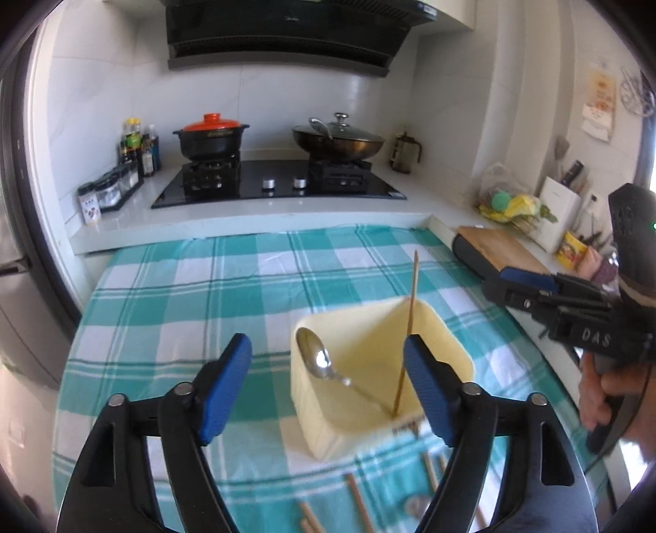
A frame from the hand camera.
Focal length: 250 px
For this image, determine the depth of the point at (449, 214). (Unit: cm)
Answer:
Roughly 72.2 cm.
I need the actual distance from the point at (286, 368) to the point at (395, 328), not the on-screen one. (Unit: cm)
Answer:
Roughly 15.5 cm.
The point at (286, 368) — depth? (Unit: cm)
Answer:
Roughly 32.6 cm.
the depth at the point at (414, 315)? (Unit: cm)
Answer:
Roughly 27.6 cm.
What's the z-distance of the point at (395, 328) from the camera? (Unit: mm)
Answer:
Roughly 294 mm.
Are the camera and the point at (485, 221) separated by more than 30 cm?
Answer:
Yes.
